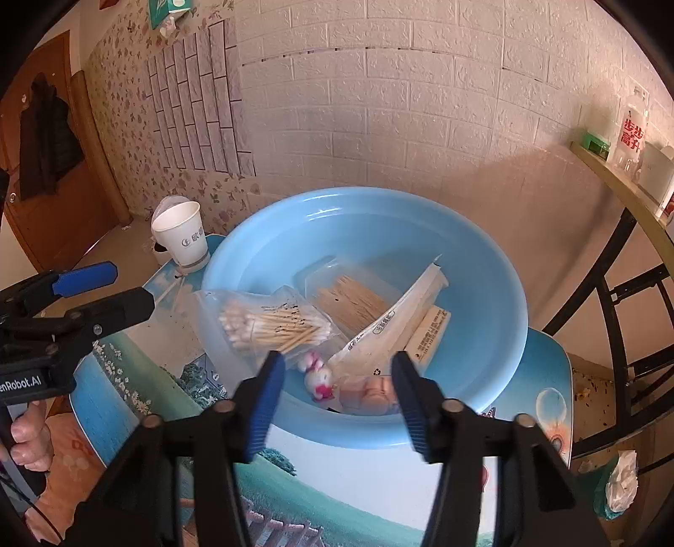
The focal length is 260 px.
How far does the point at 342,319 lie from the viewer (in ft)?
0.820

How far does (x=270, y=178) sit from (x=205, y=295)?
738 mm

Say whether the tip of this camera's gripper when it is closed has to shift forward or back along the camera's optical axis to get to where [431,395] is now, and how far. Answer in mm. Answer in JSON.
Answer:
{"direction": "back", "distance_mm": 49}

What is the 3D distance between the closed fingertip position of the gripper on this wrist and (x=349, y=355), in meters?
0.070

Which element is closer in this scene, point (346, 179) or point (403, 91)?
point (403, 91)

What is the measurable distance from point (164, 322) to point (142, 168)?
143.4 cm

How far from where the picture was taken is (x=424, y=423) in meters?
0.069

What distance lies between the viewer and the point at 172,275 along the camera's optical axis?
1.069ft

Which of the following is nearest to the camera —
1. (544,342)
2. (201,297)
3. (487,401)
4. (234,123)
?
(487,401)

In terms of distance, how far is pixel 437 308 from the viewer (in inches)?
8.45

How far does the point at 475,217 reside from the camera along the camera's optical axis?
0.576 metres

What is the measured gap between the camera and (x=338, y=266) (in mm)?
297

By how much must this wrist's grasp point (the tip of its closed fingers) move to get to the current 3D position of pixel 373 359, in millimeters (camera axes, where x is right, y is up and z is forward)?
(26, -17, 62)

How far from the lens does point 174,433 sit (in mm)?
62

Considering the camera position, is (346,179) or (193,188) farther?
(193,188)

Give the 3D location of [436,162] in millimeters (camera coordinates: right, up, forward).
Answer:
(235, 302, 529)

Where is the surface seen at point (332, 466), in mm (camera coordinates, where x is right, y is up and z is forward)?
(-4, -140, 170)

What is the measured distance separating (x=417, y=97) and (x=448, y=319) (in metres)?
0.510

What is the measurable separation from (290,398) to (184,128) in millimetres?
1114

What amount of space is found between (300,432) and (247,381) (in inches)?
1.65

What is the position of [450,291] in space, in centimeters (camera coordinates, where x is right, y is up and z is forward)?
(11.4, -0.3, 24.4)

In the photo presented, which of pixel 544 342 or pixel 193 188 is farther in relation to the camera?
pixel 193 188

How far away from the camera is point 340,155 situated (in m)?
0.630

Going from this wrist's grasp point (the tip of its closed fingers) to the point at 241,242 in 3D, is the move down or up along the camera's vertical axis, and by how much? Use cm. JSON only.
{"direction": "up", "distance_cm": 7.8}

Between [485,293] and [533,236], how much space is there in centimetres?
51.4

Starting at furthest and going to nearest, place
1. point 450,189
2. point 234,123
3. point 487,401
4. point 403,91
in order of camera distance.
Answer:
point 234,123, point 450,189, point 403,91, point 487,401

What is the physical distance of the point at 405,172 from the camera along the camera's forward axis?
1.924 ft
